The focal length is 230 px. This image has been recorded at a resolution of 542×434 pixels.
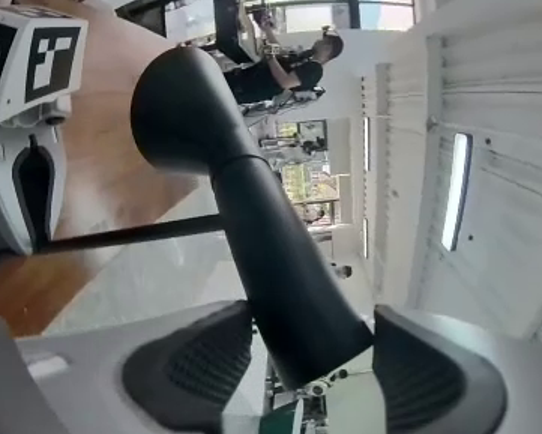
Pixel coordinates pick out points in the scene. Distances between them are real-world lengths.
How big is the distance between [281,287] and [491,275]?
8.435 ft

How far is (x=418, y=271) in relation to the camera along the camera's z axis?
3.062 metres

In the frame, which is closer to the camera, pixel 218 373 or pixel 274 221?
pixel 218 373

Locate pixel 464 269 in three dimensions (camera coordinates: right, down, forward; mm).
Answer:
(2152, 659, 1989)

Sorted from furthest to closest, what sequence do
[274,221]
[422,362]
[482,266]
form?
1. [482,266]
2. [274,221]
3. [422,362]

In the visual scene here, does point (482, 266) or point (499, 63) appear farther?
point (482, 266)

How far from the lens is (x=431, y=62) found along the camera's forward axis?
5.876 feet

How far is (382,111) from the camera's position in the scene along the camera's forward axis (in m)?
3.448

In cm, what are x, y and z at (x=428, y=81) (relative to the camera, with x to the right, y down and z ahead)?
(173.8, -152.9, 189.9)

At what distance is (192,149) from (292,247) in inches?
3.33

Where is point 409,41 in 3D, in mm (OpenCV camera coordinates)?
(1717, -2295, 2084)

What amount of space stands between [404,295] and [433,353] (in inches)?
170.50

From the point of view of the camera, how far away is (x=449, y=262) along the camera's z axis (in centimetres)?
229.2

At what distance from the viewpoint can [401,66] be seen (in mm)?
2642

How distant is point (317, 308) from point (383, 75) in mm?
4333

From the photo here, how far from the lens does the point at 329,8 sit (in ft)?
13.098

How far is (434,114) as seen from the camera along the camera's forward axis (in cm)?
204.1

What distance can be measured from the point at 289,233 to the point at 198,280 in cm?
259.1

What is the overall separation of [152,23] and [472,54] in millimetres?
2698

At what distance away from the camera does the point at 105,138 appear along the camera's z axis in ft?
1.606

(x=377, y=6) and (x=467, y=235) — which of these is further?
(x=377, y=6)

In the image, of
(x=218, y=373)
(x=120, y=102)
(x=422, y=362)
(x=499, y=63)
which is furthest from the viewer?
(x=499, y=63)

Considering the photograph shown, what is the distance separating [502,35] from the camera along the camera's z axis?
2.864ft
